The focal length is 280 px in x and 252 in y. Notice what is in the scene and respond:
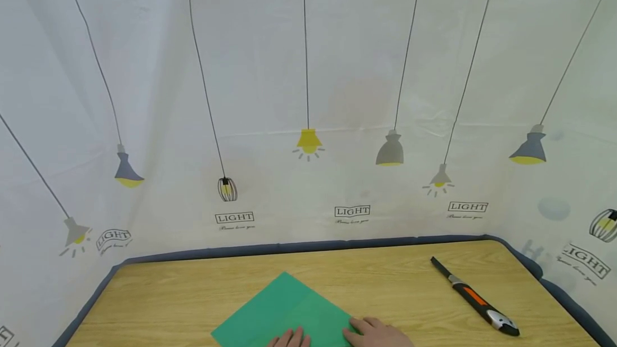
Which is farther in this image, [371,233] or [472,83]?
[371,233]

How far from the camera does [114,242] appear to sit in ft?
2.187

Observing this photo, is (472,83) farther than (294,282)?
No

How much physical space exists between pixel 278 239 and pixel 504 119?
597 millimetres

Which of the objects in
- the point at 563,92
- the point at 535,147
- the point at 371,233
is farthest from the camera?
the point at 371,233

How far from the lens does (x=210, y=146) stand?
59.4 centimetres

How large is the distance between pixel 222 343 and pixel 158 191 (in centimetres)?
36.7

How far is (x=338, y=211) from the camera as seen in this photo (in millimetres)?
706

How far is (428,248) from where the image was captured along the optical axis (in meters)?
0.753

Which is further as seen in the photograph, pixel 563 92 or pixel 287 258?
pixel 287 258

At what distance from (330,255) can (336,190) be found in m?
0.203

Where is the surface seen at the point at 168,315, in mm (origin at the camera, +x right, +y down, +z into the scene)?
(-291, 330, 581)

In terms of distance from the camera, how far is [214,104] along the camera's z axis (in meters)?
0.550

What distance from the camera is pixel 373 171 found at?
0.660 metres

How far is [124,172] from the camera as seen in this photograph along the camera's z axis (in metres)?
0.587

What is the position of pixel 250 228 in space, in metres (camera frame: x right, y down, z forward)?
(-0.148, 0.155, 0.714)

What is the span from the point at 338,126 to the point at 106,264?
64.7 cm

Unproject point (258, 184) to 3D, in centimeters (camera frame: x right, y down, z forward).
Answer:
(-11.5, 2.9, 65.4)

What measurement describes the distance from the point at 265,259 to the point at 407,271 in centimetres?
34.9

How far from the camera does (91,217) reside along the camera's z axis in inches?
24.15

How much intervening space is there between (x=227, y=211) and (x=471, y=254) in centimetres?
62.1

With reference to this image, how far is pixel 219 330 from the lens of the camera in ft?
1.803

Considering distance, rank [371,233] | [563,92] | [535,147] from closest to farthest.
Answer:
[563,92]
[535,147]
[371,233]
